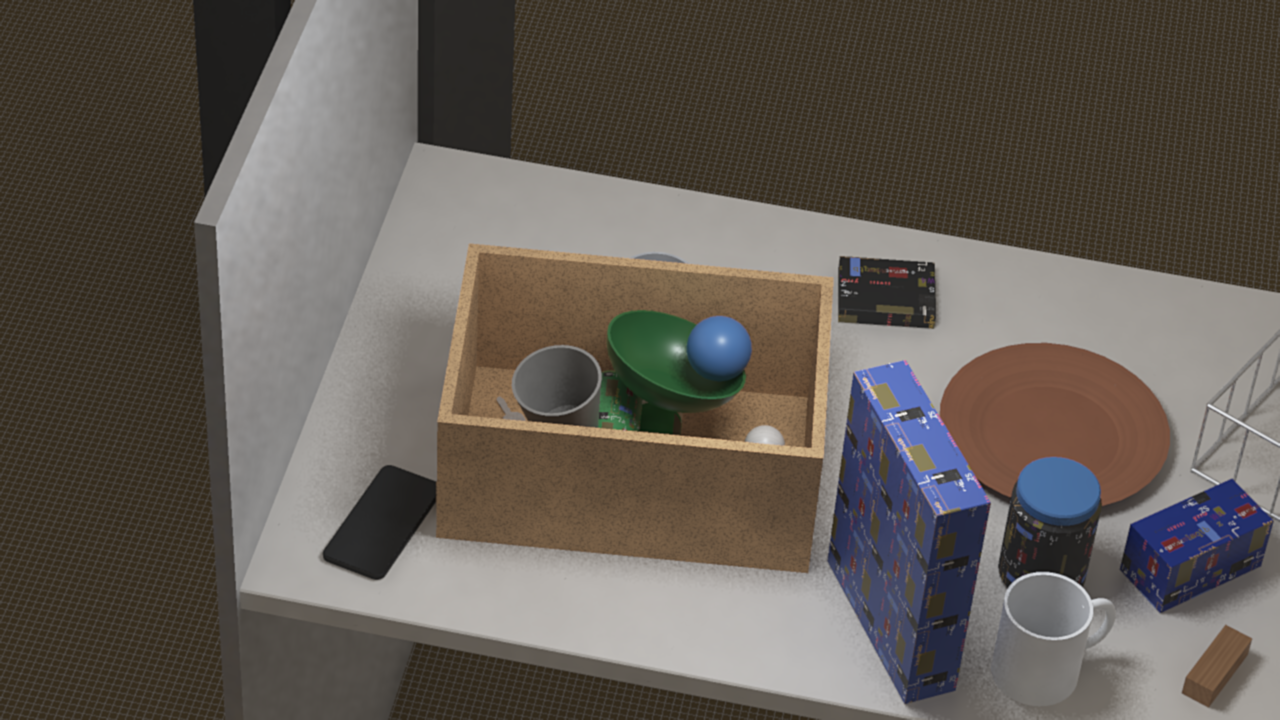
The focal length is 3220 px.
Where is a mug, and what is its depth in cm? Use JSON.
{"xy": [1045, 637], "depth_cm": 309.6}
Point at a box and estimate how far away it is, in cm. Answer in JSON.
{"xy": [1196, 545], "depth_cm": 323.1}
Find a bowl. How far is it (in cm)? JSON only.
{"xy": [663, 363], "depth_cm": 334.1}
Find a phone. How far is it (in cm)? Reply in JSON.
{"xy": [382, 522], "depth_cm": 328.1}
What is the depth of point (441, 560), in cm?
326.0
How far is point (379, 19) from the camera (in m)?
3.395
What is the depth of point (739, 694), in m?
3.174
